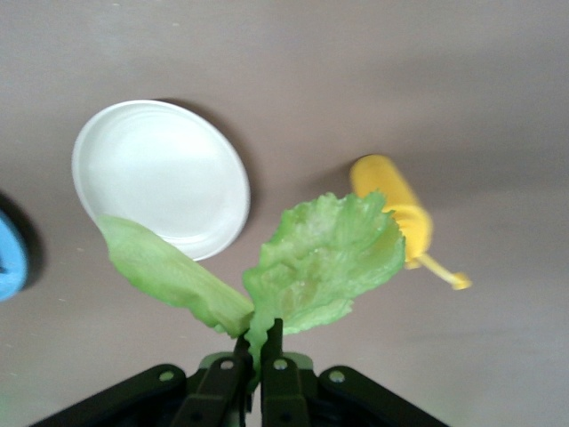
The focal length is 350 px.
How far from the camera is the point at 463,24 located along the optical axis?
31.4 centimetres

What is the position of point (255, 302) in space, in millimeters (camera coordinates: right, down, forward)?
(-13, 37, 145)

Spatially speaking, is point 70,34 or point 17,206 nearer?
point 70,34

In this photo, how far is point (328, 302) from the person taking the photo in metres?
0.150

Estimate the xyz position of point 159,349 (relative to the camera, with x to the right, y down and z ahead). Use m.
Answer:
(-0.204, 0.215, 0.548)

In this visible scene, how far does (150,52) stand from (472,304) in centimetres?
49.7

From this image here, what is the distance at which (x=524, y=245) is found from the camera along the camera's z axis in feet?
1.359

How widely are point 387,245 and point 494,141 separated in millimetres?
287

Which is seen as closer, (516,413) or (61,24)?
(61,24)

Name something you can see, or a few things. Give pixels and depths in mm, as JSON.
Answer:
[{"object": "ruffled green lettuce leaf", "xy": [324, 257], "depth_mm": 146}]

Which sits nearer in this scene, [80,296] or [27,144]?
[27,144]

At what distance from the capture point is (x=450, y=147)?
36.5cm

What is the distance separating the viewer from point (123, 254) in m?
0.145

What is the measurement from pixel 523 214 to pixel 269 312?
0.380 metres

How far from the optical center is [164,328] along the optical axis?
526 mm

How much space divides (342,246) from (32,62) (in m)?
0.396

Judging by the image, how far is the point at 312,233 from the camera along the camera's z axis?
149mm

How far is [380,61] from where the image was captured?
33.3 cm
